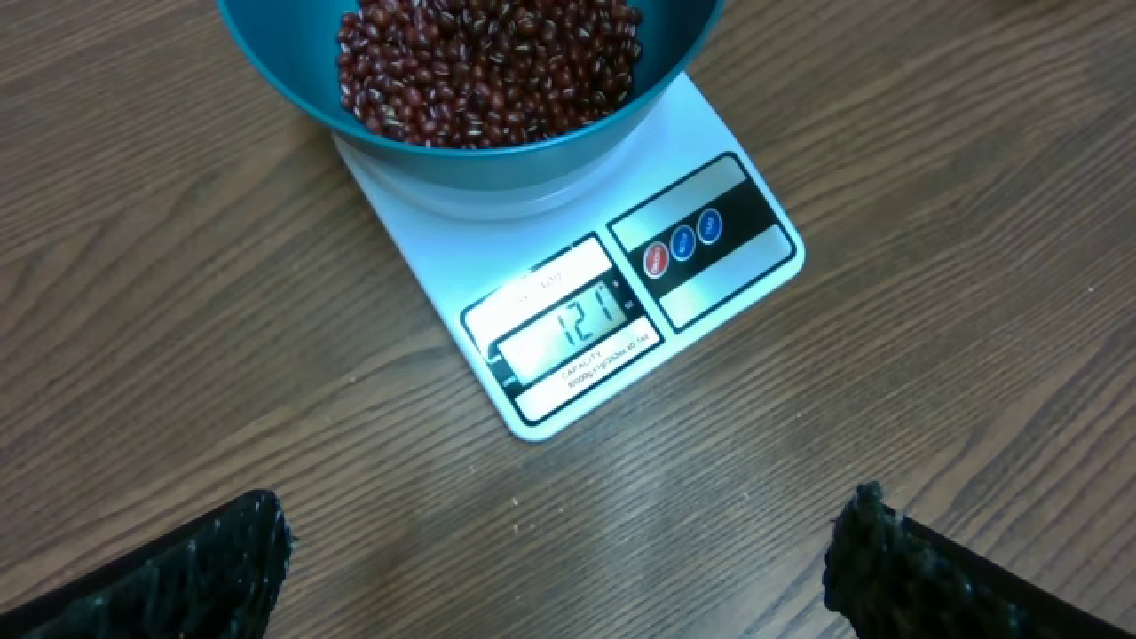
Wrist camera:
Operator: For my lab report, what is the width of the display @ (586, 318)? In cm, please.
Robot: I'd say 2 centimeters.
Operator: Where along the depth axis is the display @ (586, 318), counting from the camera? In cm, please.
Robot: Somewhere near 24 centimeters.
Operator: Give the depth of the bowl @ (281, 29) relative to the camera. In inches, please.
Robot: 8 inches or so.
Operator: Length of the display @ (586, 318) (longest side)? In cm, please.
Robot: I'd put the display @ (586, 318) at 5 centimeters.
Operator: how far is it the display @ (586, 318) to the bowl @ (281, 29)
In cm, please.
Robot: Best guess: 15 centimeters.
